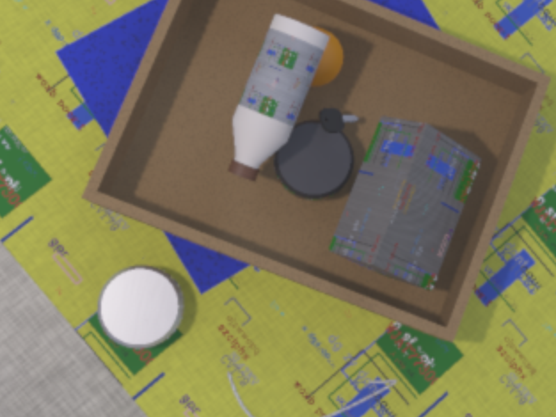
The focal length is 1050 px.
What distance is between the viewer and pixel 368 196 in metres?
1.063

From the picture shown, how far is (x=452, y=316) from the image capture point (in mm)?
1065

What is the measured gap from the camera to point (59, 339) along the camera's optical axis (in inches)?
69.39

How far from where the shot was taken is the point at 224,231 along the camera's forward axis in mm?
1141

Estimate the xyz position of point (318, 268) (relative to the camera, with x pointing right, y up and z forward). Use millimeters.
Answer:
(45, -65, 1139)

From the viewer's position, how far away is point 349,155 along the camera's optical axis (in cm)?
111.4

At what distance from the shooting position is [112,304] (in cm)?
110.2

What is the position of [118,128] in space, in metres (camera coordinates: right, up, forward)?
(-0.158, 0.081, 1.076)

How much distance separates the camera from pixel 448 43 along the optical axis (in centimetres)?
108.7

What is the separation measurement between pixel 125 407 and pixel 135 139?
73.2cm

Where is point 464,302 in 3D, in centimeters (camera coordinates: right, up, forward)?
(19.2, -9.7, 106.6)

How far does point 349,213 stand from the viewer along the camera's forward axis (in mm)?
1074

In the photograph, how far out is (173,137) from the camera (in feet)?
3.767
